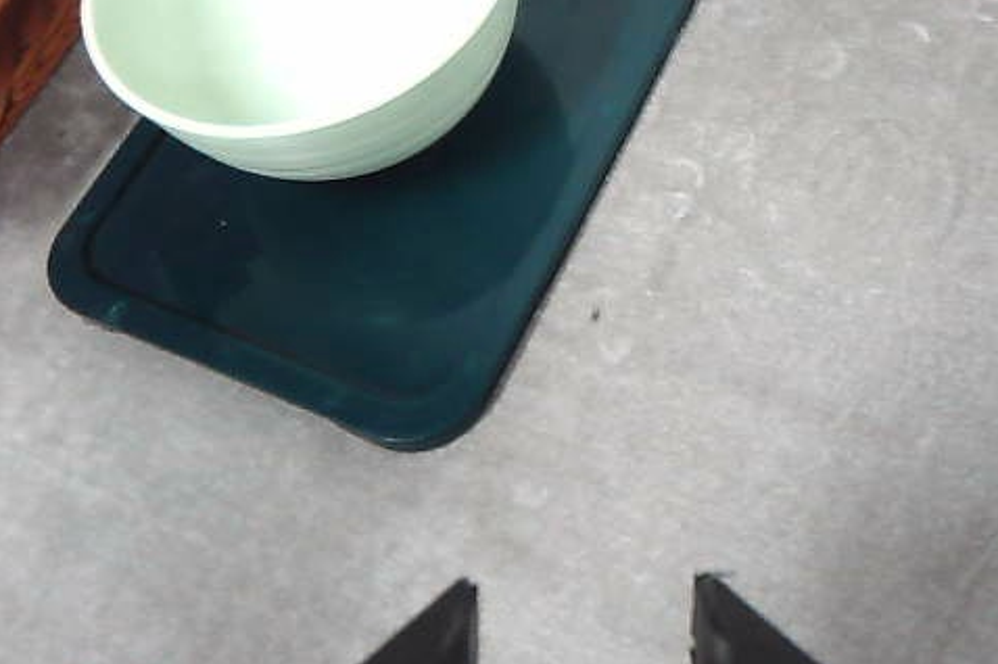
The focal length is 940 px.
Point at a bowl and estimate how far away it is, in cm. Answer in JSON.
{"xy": [305, 30], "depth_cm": 33.3}
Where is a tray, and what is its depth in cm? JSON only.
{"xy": [370, 299], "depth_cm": 29.9}
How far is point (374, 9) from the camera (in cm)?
33.3
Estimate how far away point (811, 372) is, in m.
0.275
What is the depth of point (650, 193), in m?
0.305
